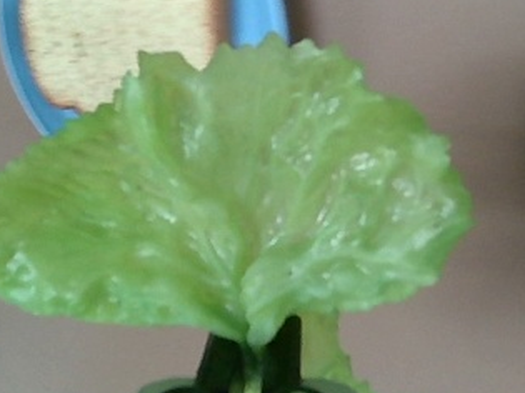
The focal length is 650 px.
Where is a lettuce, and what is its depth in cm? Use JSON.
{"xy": [252, 192], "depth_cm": 13.6}
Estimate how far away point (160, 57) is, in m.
0.154
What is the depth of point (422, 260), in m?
0.136
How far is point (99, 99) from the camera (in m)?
0.380
